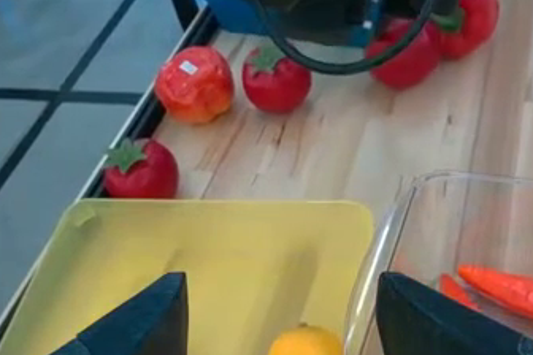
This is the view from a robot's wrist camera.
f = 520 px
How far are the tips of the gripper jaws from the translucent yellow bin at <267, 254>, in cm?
The distance separating the translucent yellow bin at <267, 254> from the fingertips is 31.8 cm.
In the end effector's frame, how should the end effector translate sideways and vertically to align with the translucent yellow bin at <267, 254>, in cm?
The in-plane displacement from the gripper axis to the translucent yellow bin at <267, 254> amounts to 1.5 cm to the right and 12.5 cm down.
